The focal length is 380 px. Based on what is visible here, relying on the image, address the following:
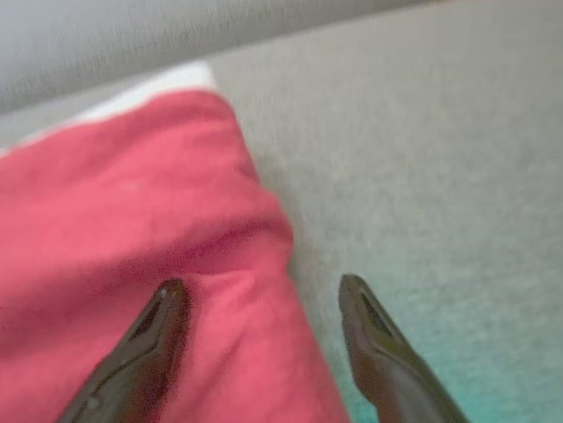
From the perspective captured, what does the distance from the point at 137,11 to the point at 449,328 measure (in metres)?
0.42

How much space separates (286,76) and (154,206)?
140 mm

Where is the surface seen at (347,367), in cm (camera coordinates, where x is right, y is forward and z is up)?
(1.8, 10.2, -4.3)

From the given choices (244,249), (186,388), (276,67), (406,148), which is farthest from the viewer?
(276,67)

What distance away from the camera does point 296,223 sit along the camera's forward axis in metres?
0.14

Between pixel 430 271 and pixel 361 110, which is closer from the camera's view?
pixel 430 271

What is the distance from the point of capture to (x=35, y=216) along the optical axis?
0.10 m

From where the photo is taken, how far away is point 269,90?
0.21 m

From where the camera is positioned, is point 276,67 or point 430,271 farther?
point 276,67

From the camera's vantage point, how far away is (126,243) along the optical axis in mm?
94

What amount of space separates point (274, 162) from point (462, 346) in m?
0.10

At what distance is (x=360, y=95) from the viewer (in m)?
0.19

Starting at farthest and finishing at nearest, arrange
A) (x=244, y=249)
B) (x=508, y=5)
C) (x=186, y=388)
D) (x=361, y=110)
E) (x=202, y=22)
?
1. (x=202, y=22)
2. (x=508, y=5)
3. (x=361, y=110)
4. (x=244, y=249)
5. (x=186, y=388)

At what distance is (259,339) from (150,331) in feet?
0.08

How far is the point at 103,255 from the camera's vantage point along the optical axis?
0.09m

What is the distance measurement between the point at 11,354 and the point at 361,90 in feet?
0.58

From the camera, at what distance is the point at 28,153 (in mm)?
116

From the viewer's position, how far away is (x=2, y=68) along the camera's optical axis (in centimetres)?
39.3

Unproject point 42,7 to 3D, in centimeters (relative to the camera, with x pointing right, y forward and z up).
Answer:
(-27.3, 44.1, 23.3)

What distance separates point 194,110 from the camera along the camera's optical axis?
0.406 feet

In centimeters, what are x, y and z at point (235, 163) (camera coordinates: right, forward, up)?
(-1.4, 11.5, 1.4)

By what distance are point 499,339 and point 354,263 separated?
45mm

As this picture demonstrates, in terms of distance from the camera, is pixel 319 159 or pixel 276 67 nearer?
pixel 319 159
